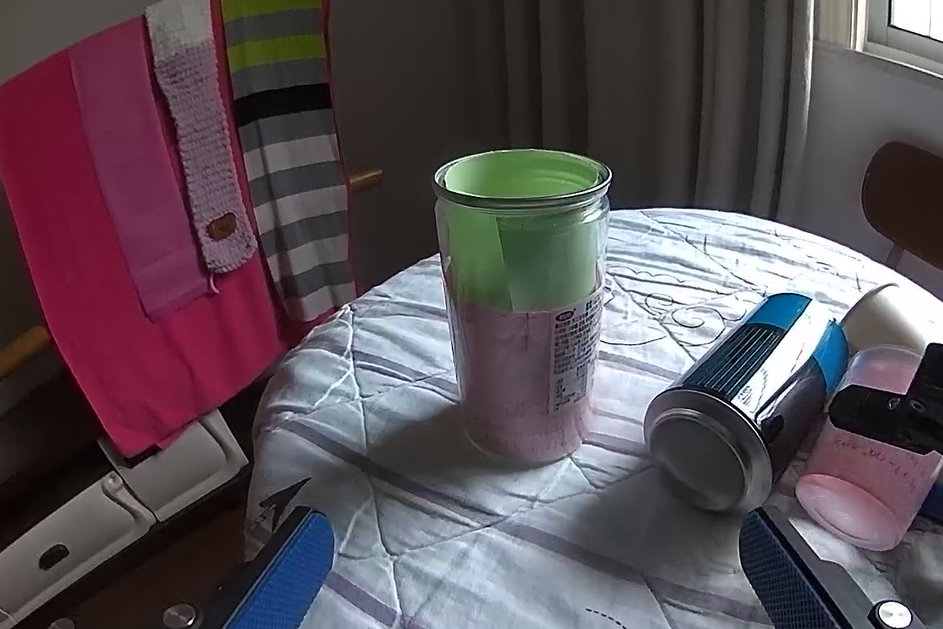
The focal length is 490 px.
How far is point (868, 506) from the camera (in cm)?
15.1
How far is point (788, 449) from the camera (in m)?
0.17
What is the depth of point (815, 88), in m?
0.67
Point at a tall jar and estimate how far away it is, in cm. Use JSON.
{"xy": [524, 218], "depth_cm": 15.4}
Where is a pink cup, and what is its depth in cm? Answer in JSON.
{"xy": [865, 490], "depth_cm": 15.1}
